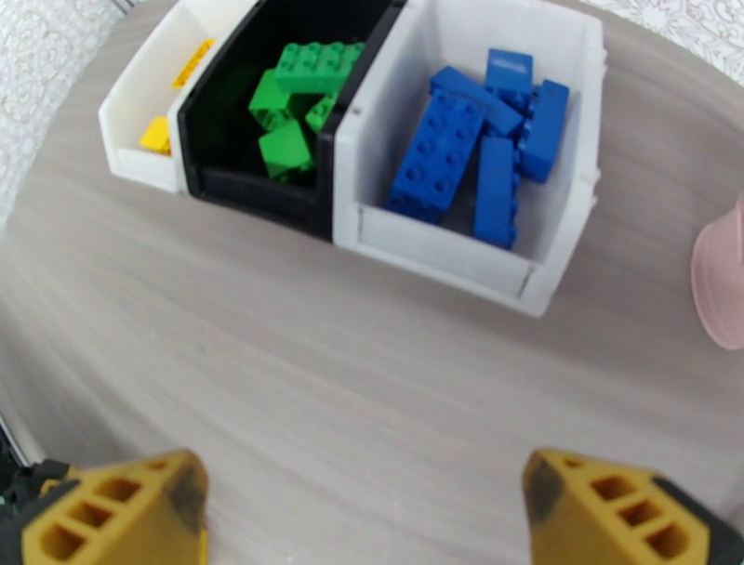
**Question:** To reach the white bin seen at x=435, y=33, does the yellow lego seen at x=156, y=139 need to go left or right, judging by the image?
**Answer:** Right.

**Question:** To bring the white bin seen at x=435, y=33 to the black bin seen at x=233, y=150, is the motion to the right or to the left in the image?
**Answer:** Left.

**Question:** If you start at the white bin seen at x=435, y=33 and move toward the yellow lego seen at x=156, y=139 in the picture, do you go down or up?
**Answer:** Down.

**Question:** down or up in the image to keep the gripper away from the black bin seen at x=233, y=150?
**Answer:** Down.

